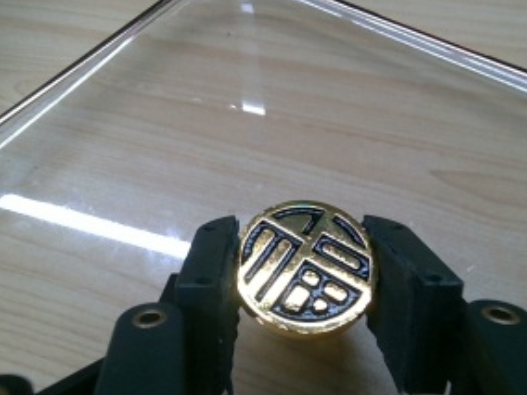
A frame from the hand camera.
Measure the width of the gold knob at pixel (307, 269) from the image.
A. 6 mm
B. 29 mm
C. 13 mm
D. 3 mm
B.
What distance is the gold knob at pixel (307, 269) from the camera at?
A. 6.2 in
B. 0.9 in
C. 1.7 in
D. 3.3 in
D.
